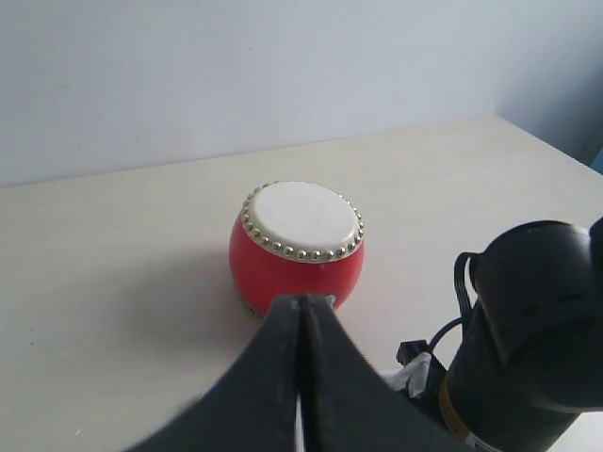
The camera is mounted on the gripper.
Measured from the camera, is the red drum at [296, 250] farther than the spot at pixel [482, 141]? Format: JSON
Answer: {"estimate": false}
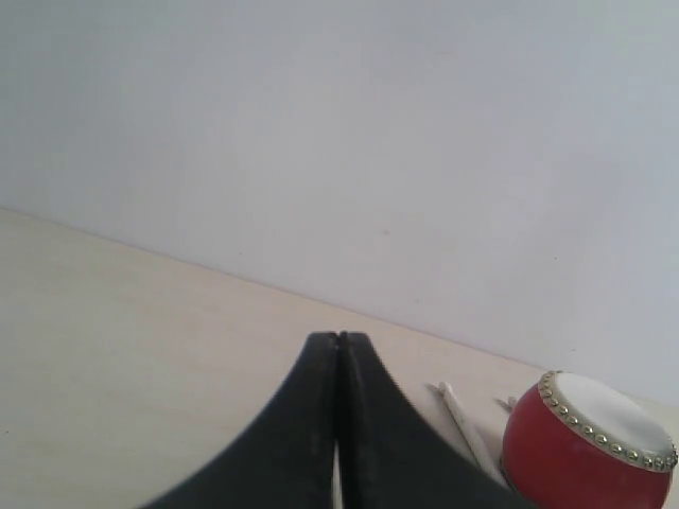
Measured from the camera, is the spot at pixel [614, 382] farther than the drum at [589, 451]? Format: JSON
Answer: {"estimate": true}
